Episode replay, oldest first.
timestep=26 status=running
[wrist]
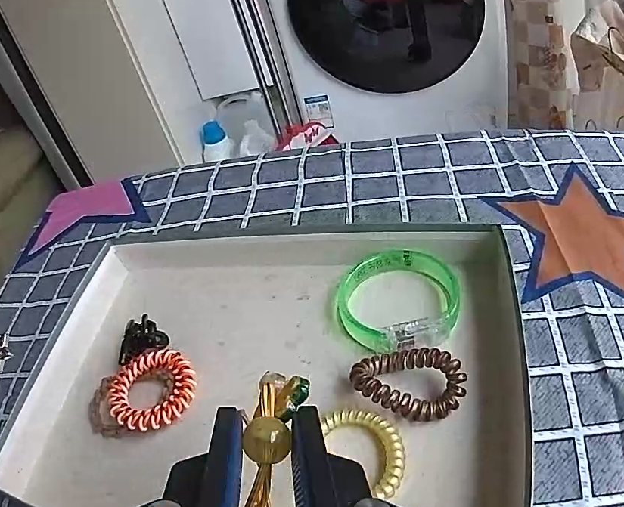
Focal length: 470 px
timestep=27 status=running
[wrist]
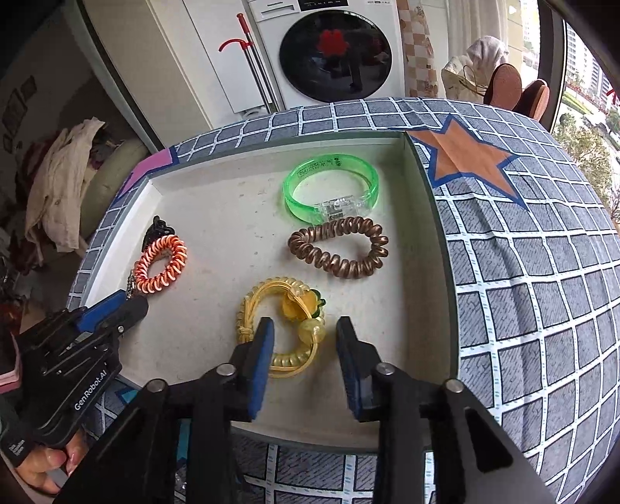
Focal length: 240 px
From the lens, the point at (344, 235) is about 16.0 cm away.
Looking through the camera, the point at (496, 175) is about 16.0 cm away.
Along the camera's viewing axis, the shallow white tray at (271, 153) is 19.8 cm out.
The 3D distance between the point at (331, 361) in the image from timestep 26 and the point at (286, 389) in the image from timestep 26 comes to 13.6 cm.
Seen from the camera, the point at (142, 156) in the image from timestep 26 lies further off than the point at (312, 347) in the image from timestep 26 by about 78.3 cm.
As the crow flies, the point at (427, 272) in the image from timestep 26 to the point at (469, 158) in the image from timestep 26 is 14.2 cm.
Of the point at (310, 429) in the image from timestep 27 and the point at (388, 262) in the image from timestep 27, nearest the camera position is the point at (310, 429) in the image from timestep 27.
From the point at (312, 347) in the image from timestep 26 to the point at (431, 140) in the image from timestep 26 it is 23.9 cm.
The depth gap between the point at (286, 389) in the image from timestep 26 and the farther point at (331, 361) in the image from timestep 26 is 13.3 cm.
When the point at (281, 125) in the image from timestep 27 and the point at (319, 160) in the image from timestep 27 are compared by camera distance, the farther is the point at (281, 125) in the image from timestep 27.
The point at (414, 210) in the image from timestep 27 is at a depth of 14.5 cm.
